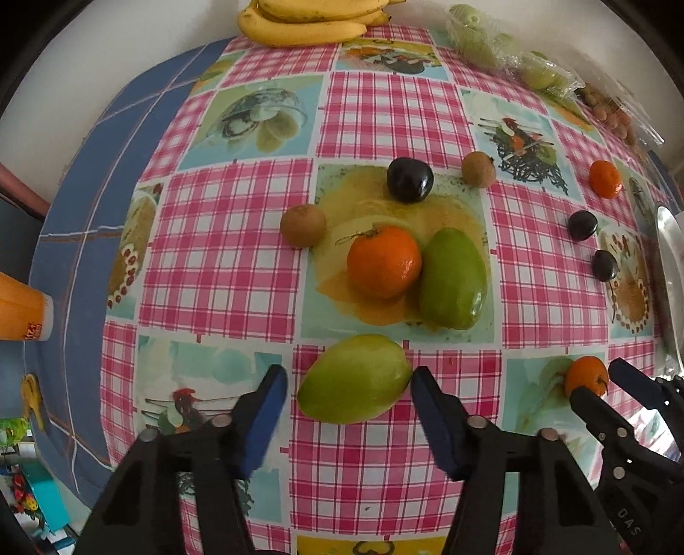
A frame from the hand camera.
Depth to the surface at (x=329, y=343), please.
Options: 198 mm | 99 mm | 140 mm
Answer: 140 mm
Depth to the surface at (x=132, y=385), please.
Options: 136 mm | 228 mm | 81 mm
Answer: 136 mm
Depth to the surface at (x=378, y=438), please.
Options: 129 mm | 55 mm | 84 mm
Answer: 129 mm
